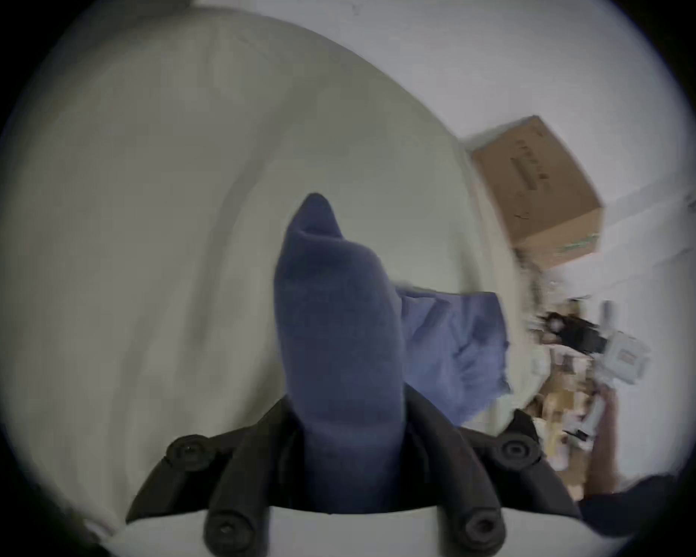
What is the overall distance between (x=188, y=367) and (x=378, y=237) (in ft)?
0.683

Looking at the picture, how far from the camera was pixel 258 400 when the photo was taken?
118 millimetres

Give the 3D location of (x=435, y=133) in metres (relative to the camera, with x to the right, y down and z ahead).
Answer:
(0.289, -0.488, 0.569)

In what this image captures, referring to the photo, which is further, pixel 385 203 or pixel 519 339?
pixel 519 339

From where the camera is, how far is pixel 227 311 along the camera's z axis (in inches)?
4.92

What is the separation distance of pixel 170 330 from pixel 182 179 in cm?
11.4

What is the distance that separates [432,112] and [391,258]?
0.975m

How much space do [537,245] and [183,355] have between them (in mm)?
1128

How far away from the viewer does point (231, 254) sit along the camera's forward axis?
136 millimetres

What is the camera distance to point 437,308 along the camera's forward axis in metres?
0.234

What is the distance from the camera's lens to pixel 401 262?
0.237 metres

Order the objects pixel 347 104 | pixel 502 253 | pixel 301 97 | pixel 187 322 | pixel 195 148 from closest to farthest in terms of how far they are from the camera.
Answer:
pixel 187 322 → pixel 195 148 → pixel 301 97 → pixel 347 104 → pixel 502 253

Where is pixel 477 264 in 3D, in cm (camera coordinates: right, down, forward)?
(26.6, -3.0, 38.4)

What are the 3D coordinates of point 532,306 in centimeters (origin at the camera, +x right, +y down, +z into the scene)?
(69.6, 10.4, 59.9)

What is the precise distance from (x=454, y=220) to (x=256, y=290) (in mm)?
382

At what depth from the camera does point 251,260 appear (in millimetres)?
143

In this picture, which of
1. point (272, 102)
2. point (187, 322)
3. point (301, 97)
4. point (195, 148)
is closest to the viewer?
point (187, 322)

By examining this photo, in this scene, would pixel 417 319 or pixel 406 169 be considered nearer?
pixel 417 319

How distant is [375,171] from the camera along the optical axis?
0.880 feet

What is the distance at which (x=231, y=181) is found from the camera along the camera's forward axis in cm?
14.8

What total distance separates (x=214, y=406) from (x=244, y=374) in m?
0.031

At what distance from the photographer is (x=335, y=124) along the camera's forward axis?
0.254m

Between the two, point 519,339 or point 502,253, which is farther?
point 502,253
